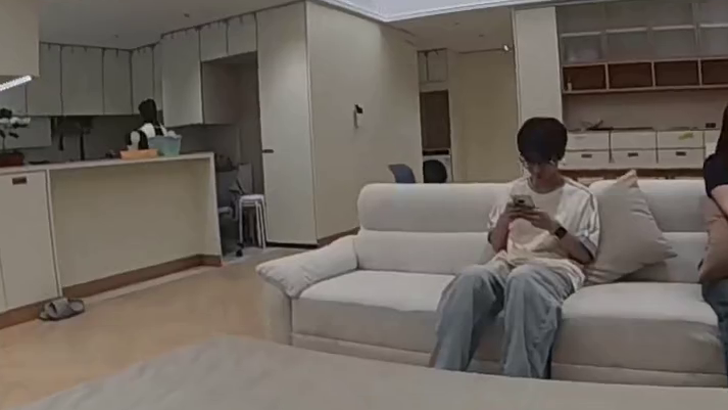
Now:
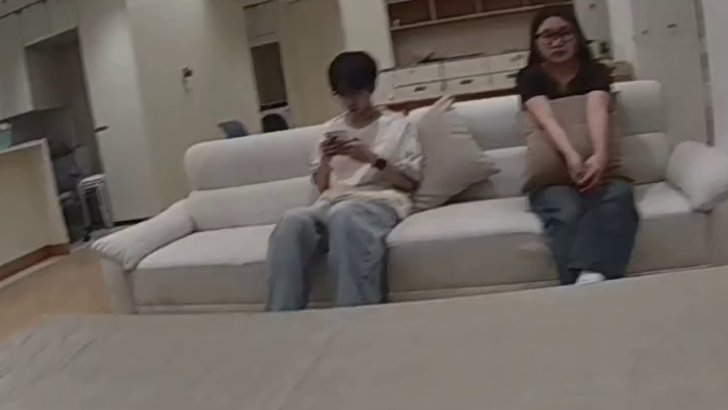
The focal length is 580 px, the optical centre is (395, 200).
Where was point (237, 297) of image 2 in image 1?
[396, 342]
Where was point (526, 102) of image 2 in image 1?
[712, 189]
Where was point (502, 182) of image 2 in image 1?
[678, 266]
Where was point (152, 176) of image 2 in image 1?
[311, 204]
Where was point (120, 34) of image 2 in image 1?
[298, 63]
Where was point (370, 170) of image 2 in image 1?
[548, 237]
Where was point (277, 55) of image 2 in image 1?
[445, 103]
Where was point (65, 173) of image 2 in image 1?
[226, 188]
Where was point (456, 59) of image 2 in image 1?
[625, 130]
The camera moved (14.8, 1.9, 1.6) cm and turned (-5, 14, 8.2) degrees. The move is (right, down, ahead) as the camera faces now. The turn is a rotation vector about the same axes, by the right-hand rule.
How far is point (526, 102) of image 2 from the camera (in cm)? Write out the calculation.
Match in image 1: (712, 189)
Lens distortion: too large to triangulate
Depth by eye ~ 217.7 cm
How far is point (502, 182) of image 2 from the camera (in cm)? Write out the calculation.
Match in image 1: (678, 266)
Lens distortion: too large to triangulate
Depth by eye ~ 237.8 cm
